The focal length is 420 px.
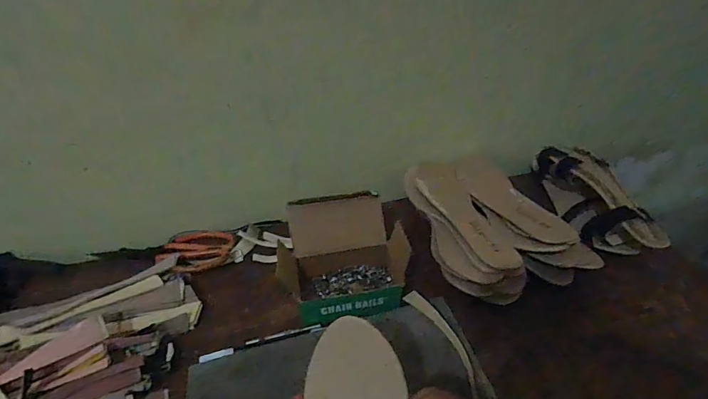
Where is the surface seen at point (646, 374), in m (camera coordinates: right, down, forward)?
(0.318, 0.190, 0.459)

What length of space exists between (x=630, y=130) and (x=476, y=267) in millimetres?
625

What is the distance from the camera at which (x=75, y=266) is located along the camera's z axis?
1.903 feet

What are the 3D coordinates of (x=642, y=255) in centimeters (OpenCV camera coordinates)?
(36.9, 7.2, 54.0)

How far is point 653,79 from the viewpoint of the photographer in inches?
30.41

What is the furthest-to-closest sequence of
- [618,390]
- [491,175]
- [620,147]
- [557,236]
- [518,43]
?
[620,147] > [518,43] > [491,175] > [557,236] > [618,390]

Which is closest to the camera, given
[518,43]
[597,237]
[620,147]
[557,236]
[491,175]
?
[557,236]

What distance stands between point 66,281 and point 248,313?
0.264m

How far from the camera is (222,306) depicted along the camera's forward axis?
52.1 cm

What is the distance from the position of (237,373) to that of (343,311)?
0.435ft

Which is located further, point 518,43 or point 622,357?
point 518,43

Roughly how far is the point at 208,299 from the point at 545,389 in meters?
0.399

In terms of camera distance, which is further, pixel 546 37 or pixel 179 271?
pixel 546 37

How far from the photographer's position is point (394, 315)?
1.622 feet

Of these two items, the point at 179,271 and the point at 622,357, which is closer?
the point at 622,357

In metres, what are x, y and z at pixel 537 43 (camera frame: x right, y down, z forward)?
(0.310, -0.264, 0.712)

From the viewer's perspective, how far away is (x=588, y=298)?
51.6cm

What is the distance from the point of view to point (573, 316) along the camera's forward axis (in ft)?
1.641

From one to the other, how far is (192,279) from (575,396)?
1.537ft

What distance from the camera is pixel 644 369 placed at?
46.3 centimetres

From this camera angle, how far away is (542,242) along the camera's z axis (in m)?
0.502

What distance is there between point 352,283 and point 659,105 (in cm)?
69.0

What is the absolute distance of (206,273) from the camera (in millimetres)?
575
